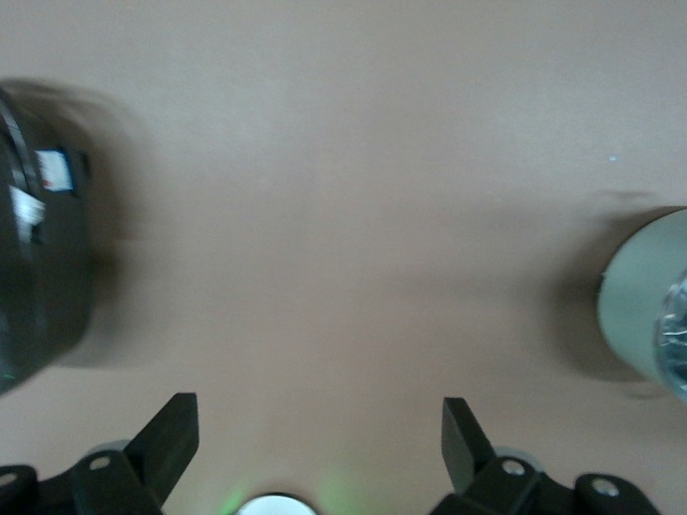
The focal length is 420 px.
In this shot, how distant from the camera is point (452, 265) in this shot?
1.964 ft

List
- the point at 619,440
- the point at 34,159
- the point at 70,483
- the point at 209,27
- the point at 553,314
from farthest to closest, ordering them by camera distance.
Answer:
the point at 619,440
the point at 553,314
the point at 209,27
the point at 34,159
the point at 70,483

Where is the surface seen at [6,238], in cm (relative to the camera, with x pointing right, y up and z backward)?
(-35.4, 2.4, -42.9)

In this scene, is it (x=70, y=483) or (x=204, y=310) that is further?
(x=204, y=310)

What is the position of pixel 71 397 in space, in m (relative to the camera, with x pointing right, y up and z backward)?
(-0.444, -0.219, -0.665)

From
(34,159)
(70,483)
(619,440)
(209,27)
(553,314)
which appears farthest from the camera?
(619,440)

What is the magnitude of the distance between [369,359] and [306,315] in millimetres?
119

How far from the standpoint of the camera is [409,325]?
2.042 feet

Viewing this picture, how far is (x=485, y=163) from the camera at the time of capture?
0.564m

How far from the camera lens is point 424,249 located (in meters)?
0.594

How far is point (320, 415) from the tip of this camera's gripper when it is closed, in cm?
53.3

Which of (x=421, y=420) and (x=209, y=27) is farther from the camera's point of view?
(x=421, y=420)

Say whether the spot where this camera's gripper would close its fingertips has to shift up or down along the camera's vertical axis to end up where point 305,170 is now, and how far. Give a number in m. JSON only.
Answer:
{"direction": "up", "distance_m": 0.188}

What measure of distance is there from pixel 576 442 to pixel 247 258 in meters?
0.597

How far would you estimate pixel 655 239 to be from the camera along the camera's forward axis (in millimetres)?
520

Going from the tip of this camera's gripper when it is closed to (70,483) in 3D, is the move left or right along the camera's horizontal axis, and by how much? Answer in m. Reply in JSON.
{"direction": "left", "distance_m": 0.056}

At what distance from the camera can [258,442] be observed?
2.228 ft

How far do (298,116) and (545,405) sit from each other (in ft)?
1.873

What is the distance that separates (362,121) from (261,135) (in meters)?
0.137

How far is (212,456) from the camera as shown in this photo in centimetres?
68.8

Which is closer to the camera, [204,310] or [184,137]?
[184,137]

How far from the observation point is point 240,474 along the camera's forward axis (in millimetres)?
695

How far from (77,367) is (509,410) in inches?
26.96

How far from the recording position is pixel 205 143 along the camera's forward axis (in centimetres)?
56.5

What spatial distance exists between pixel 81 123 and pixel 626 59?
0.724 metres

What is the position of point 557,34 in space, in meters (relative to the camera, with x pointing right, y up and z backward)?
(0.268, 0.289, -0.523)

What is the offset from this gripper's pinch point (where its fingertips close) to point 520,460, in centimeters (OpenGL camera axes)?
(5.6, 1.0, 5.6)
